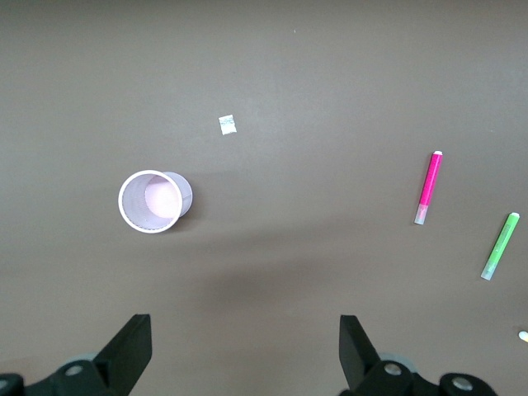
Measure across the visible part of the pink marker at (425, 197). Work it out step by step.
Real size ≈ 13.3 cm
Opposite edges: (418, 224), (438, 151)
Size in the image = √((438 − 418)² + (224 − 151)²) = 76 px
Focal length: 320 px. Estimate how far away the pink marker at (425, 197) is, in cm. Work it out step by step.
Distance from the camera = focal length × real size / size in the image = 320 × 13.3 / 76 = 56.0 cm
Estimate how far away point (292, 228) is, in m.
0.565
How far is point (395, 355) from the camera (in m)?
0.597
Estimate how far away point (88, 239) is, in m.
0.549
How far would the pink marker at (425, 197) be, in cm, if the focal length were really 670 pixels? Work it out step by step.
Distance from the camera = focal length × real size / size in the image = 670 × 13.3 / 76 = 117.2 cm
